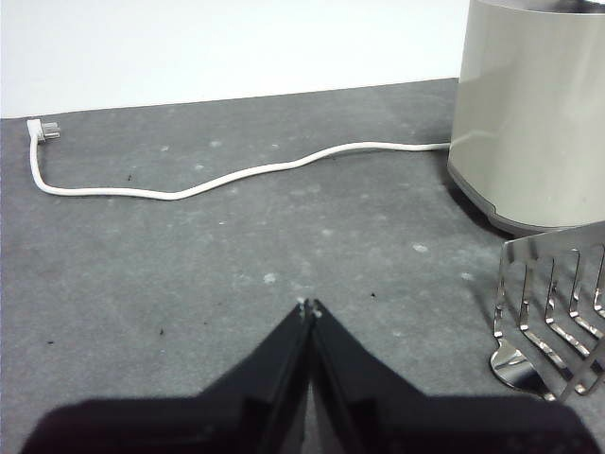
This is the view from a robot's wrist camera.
Input: How far apart are the spot at pixel (252, 53) and the spot at pixel (540, 202) in real space, point to point? I need it in inches. Return JSON.
Output: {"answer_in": 20.4}
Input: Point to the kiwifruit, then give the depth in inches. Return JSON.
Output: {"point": null, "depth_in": null}
Input: What distance separates the spot at pixel (578, 204) from the camera? I need it in inches. Return JSON.
Output: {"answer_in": 12.4}
Input: Locate the loose plug with one point. Return JSON.
Output: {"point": [43, 129]}
